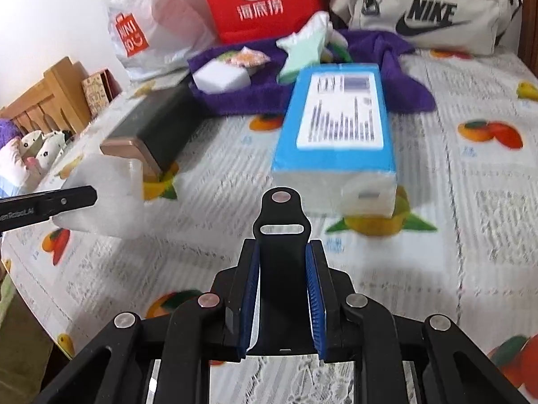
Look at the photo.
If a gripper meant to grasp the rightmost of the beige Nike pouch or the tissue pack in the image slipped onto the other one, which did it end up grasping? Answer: the tissue pack
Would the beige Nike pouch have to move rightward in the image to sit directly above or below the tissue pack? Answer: no
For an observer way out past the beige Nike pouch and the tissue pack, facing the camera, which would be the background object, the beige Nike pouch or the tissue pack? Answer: the tissue pack
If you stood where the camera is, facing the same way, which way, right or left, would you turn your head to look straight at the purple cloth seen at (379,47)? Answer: right
